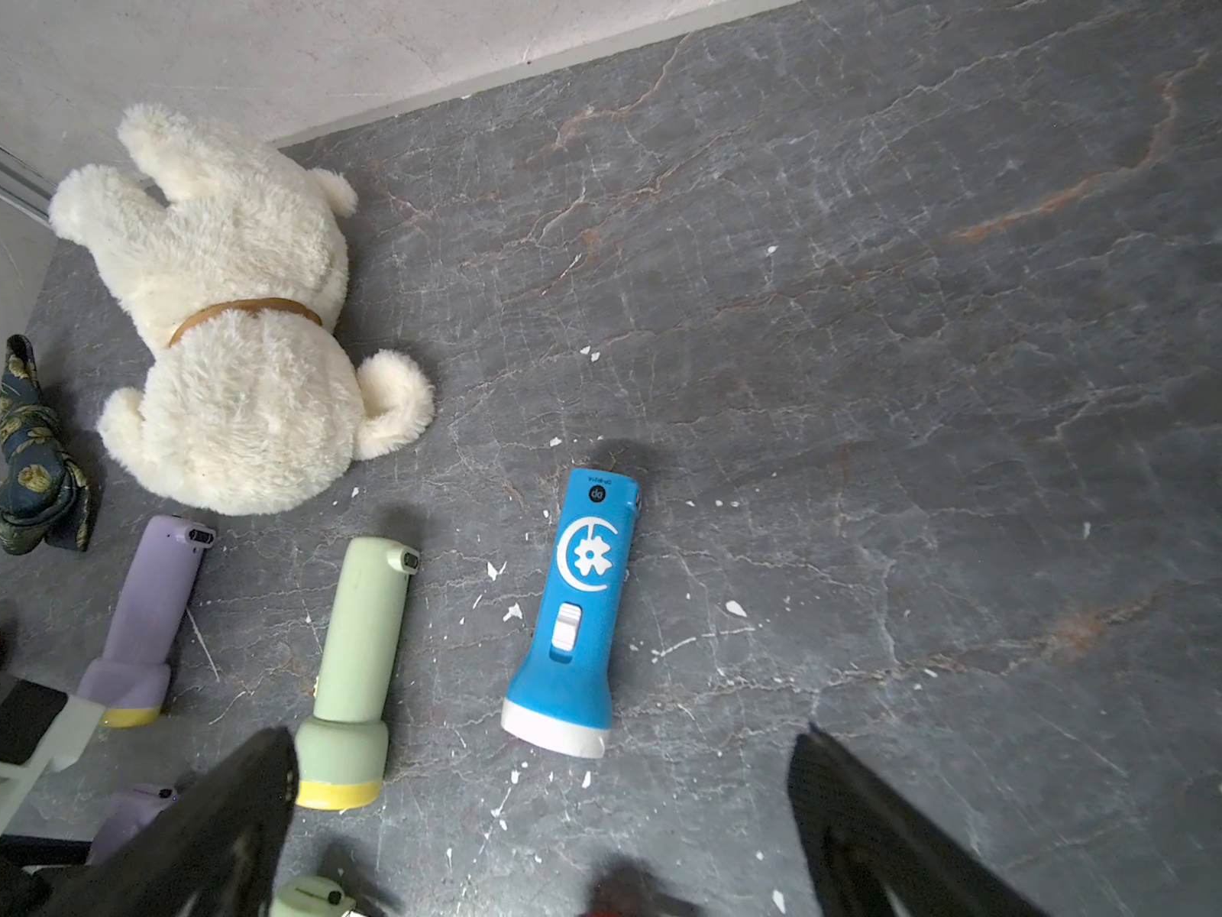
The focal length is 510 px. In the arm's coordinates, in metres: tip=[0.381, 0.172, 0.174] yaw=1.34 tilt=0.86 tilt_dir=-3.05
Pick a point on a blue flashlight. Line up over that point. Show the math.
Blue flashlight: pixel (557, 701)
Going straight down, the gripper lands at: (667, 694)
Offset right in the picture ≈ -0.040 m
Offset up in the picture ≈ -0.002 m
Picture right, in the arm's axes = (cos(yaw), sin(yaw)) = (cos(1.34), sin(1.34)) = (0.229, 0.973)
Picture up, in the arm's axes = (-sin(yaw), cos(yaw)) = (-0.973, 0.229)
Move = offset right × picture right + offset up × picture up = -0.040 × (0.229, 0.973) + (-0.002) × (-0.973, 0.229) = (-0.007, -0.039) m
Target = tip + move = (0.381, 0.172) + (-0.007, -0.039) = (0.374, 0.133) m
Distance to move = √((-0.007)² + (-0.039)²) = 0.040 m
Lined up before moving (within 0.02 m)? 0.040 ≥ 0.02, so no
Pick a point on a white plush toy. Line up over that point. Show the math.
White plush toy: pixel (251, 418)
Going straight down, the gripper lands at: (667, 694)
Offset right in the picture ≈ -0.190 m
Offset up in the picture ≈ 0.120 m
Picture right, in the arm's axes = (cos(yaw), sin(yaw)) = (cos(1.34), sin(1.34)) = (0.229, 0.973)
Picture up, in the arm's axes = (-sin(yaw), cos(yaw)) = (-0.973, 0.229)
Move = offset right × picture right + offset up × picture up = -0.190 × (0.229, 0.973) + 0.120 × (-0.973, 0.229) = (-0.160, -0.157) m
Target = tip + move = (0.381, 0.172) + (-0.160, -0.157) = (0.221, 0.015) m
Distance to move = √((-0.160)² + (-0.157)²) = 0.224 m
Lined up before moving (within 0.02 m)? 0.224 ≥ 0.02, so no
